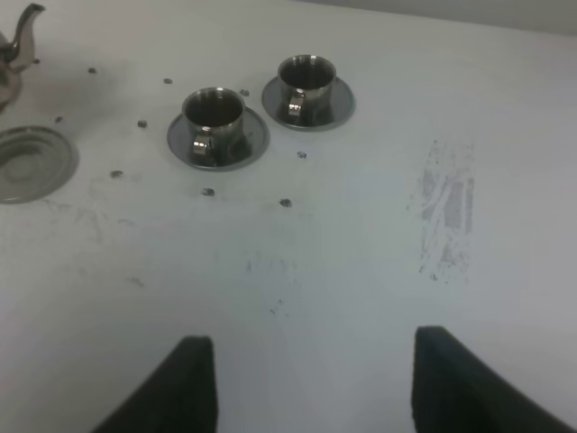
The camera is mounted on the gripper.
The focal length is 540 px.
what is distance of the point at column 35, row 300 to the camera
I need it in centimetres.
41.0cm
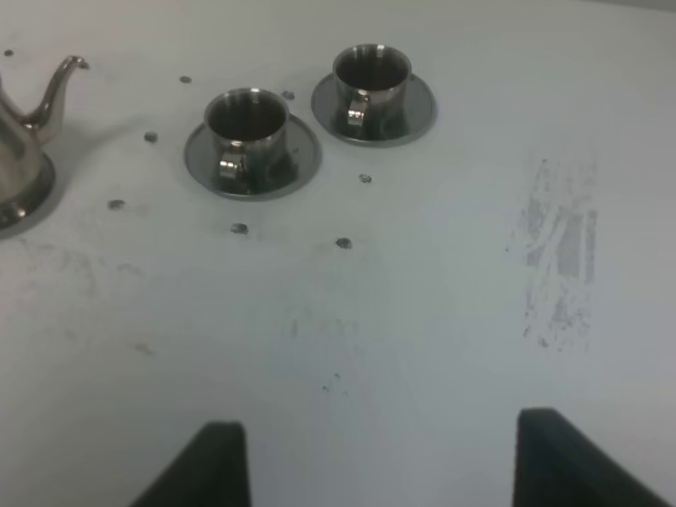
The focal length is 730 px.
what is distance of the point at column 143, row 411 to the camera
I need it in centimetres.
39.4cm
